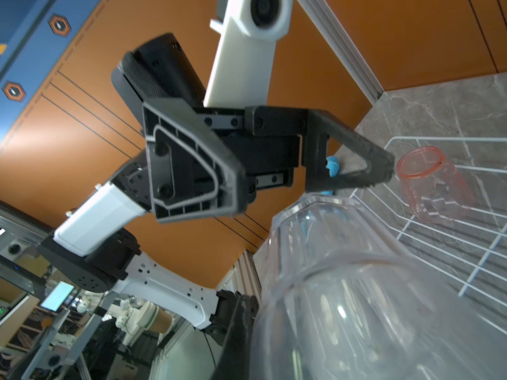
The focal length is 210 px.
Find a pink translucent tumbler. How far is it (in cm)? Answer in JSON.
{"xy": [430, 184], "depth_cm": 30.6}
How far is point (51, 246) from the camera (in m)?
0.314
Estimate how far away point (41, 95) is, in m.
0.554
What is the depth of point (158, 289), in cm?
40.8
